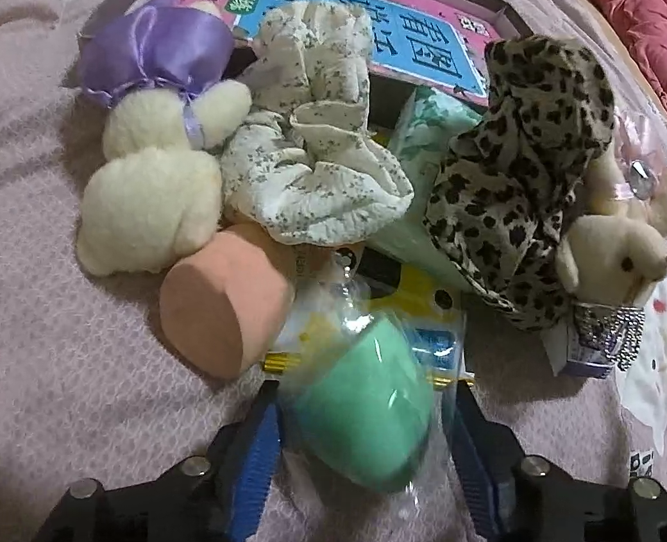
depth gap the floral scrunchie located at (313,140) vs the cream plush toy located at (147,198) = 2.3 cm
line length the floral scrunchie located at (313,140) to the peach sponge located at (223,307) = 6.4 cm
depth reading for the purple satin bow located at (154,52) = 10.8 cm
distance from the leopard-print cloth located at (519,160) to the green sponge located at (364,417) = 8.7 cm
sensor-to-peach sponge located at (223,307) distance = 10.6 cm
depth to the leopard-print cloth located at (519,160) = 10.7 cm
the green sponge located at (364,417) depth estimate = 9.1 cm
